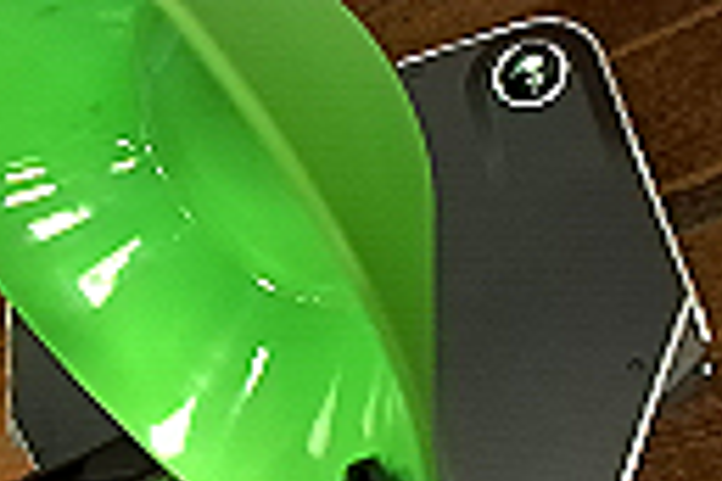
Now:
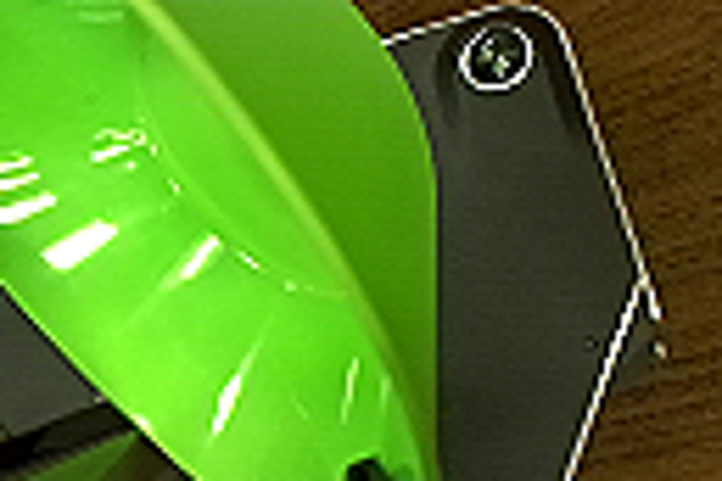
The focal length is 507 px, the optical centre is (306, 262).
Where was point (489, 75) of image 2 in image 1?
[523, 92]
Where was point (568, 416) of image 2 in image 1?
[618, 439]
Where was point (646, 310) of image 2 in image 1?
[696, 329]
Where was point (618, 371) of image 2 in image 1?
[668, 390]
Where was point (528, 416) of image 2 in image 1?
[576, 439]
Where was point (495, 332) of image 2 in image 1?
[538, 353]
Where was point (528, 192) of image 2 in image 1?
[567, 209]
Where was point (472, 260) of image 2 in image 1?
[511, 279]
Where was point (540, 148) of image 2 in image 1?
[577, 164]
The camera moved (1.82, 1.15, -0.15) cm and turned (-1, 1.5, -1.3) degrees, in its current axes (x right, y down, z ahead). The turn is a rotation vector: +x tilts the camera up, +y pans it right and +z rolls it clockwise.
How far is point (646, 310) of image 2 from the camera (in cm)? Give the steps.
Match in image 1: (696, 329)
Lens distortion: small
With the camera's turn undone = (696, 329) rotated by (1, -1.5, 1.3) degrees = (673, 327)
Disparity in x = 673 − 646 = 27 px
Pixels from centre = 673 − 306 = 367 px
Depth = (focal length × move right − pixels from centre × move ahead) / disparity = (507 × 1.82 − 367 × (-0.15)) / 27 = (922.74 − (-55.05)) / 27 = 977.79 / 27 = 36.2 cm
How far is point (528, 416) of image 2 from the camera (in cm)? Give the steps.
Match in image 1: (576, 439)
Lens distortion: small
With the camera's turn undone = (576, 439) rotated by (1, -1.5, 1.3) degrees = (554, 433)
Disparity in x = 554 − 528 = 26 px
Pixels from centre = 554 − 306 = 248 px
Depth = (focal length × move right − pixels from centre × move ahead) / disparity = (507 × 1.82 − 248 × (-0.15)) / 26 = (922.74 − (-37.2)) / 26 = 959.94 / 26 = 36.9 cm
